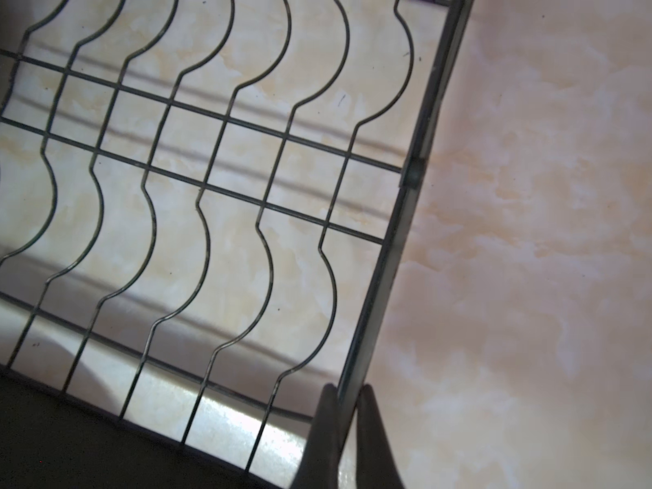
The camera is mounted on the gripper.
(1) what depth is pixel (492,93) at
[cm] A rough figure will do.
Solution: 16 cm
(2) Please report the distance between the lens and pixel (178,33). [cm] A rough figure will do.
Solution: 18 cm
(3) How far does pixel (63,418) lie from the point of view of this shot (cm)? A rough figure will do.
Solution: 16 cm
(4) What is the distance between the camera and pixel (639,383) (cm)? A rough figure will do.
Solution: 13 cm
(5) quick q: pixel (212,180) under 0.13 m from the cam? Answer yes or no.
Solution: no
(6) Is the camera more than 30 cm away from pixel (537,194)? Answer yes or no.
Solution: no
